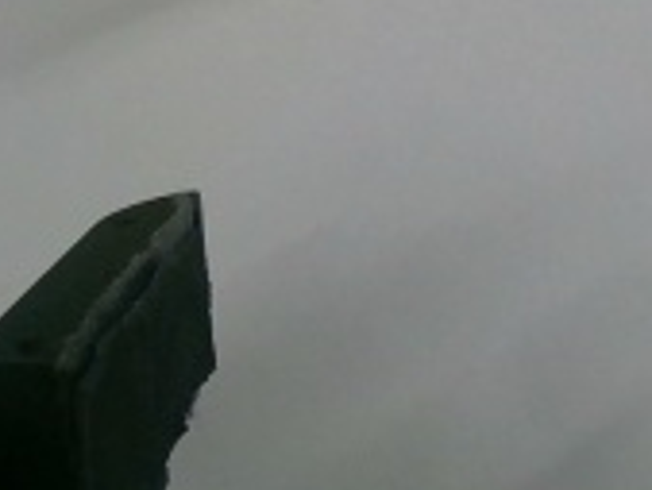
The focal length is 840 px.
Pixel (x=333, y=59) sits 21 cm from the camera.
Relative to the camera, pixel (x=275, y=75) is deeper than pixel (x=341, y=488) by 6 cm.
From the lens, pixel (x=383, y=125) is about 20 cm away.
Checking pixel (x=252, y=198) against pixel (x=183, y=283), the one with less depth is pixel (x=183, y=283).
Relative to the camera, pixel (x=484, y=59) sits at a depth of 21 cm.
The straight-line distance between pixel (x=275, y=75) and pixel (x=183, y=283) is 13 cm.
